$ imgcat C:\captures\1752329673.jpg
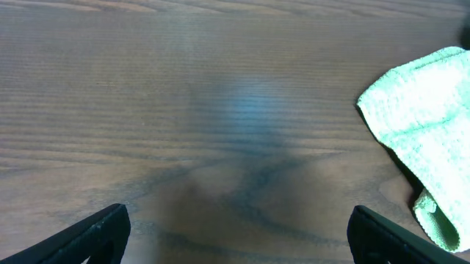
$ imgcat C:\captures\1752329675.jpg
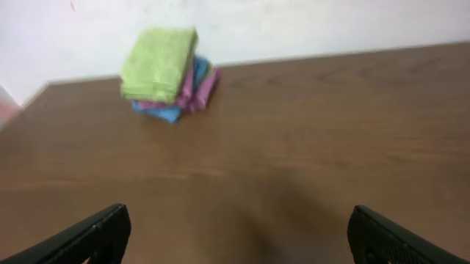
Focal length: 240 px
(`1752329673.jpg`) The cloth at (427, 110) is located 0.240 m from the end effector's fingertips.
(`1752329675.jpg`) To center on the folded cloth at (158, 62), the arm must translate left.
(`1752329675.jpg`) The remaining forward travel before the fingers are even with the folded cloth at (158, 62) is 0.356 m.
